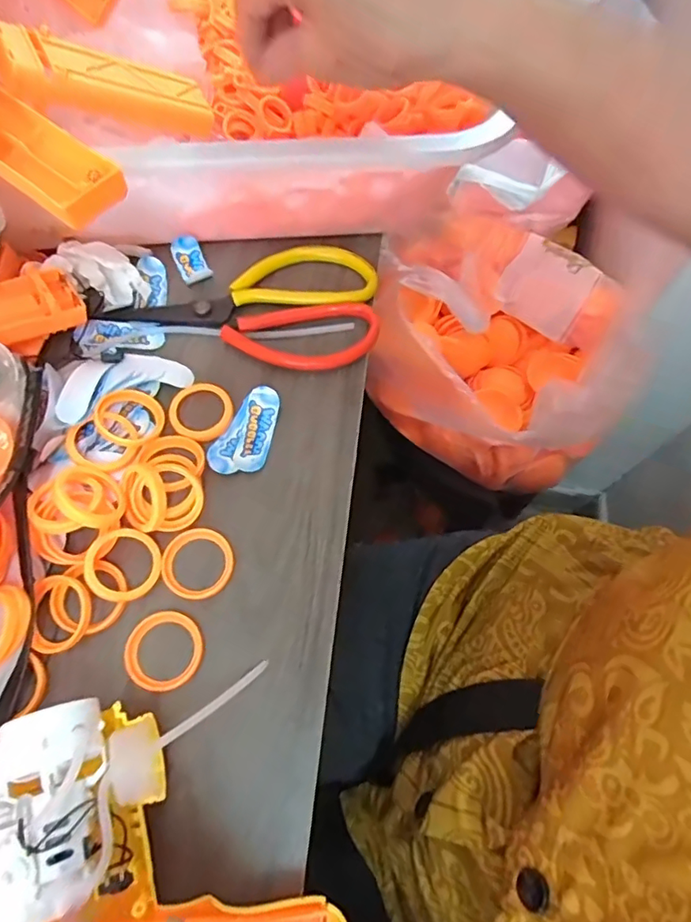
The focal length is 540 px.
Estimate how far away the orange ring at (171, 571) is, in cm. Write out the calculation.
Endpoints: (162, 564), (234, 564)
Real size ≈ 3.6 cm
Size in pixels = 234 − 162 = 72 px
Distance = focal length × real size / size in pixels = 540 × 3.6 / 72 = 27.0 cm
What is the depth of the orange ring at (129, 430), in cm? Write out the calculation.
Endpoints: (91, 418), (165, 418)
Real size ≈ 3.9 cm
Size in pixels = 165 − 91 = 74 px
Distance = focal length × real size / size in pixels = 540 × 3.9 / 74 = 28.5 cm
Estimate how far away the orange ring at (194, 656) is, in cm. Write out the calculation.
Endpoints: (163, 610), (163, 693)
Real size ≈ 3.8 cm
Size in pixels = 693 − 610 = 83 px
Distance = focal length × real size / size in pixels = 540 × 3.8 / 83 = 24.7 cm
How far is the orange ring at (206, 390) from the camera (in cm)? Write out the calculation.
Endpoints: (168, 412), (234, 412)
Real size ≈ 3.7 cm
Size in pixels = 234 − 168 = 66 px
Distance = focal length × real size / size in pixels = 540 × 3.7 / 66 = 30.3 cm
